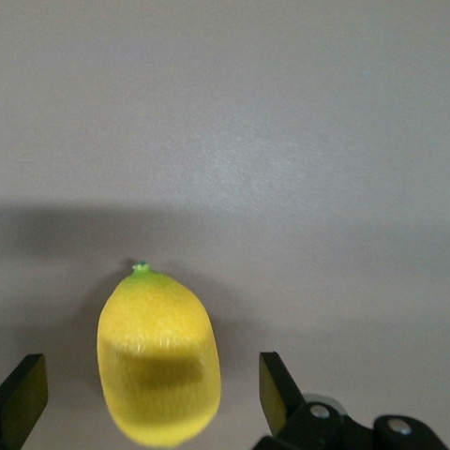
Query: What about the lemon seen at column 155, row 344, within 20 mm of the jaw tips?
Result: yes
